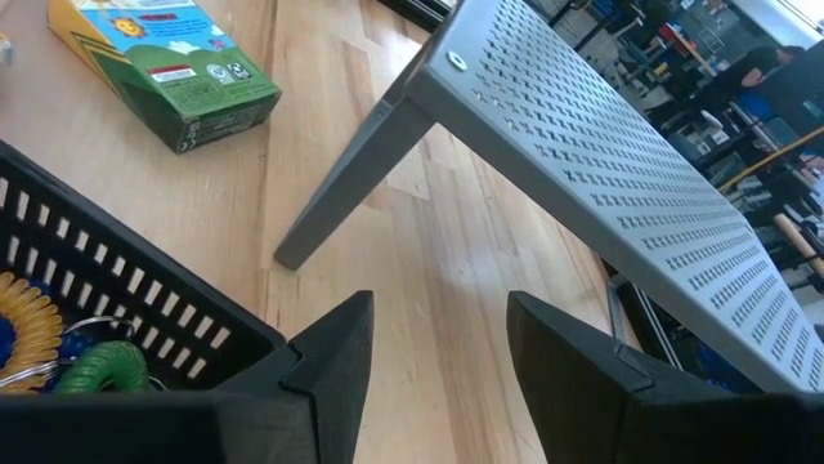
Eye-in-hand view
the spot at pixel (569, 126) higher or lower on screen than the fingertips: Higher.
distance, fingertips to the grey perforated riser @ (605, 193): 11 cm.
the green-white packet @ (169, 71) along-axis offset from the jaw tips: 14 cm.
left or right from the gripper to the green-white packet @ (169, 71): Left.
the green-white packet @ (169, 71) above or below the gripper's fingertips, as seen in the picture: Above.
